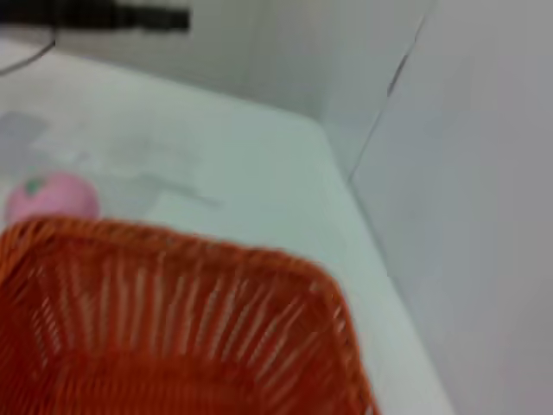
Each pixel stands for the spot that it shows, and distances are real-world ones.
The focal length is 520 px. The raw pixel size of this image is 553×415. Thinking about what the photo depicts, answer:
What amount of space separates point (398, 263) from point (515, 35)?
0.240 metres

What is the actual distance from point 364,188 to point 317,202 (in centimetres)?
6.1

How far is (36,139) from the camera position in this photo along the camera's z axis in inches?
22.56

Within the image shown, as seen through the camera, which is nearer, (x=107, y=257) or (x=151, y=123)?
(x=107, y=257)

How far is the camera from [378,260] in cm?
57.7

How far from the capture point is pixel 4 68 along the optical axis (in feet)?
2.296

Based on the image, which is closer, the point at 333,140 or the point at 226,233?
the point at 226,233

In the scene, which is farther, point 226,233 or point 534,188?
point 226,233

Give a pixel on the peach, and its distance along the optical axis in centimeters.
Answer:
(52, 194), 40.6 centimeters

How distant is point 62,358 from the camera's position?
374mm

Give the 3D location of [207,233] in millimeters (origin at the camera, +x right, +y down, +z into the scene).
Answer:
(-77, 25, 541)

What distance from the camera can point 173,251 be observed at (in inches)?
14.60

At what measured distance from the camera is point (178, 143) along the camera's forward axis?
2.196 feet

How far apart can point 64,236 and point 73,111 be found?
1.175 feet

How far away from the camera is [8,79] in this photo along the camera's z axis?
0.664 meters

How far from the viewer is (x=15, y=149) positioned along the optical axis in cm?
54.7

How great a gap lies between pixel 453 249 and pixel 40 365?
1.104ft

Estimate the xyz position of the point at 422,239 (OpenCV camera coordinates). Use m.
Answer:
(0.137, 0.029, 0.510)
